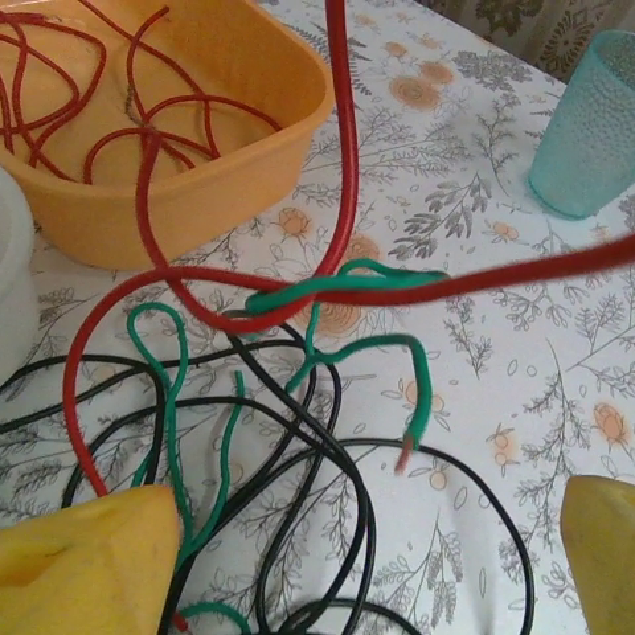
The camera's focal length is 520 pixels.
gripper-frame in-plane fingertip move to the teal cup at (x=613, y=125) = right by 0.14m and up by 0.04m
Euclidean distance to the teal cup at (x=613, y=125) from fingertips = 0.28m
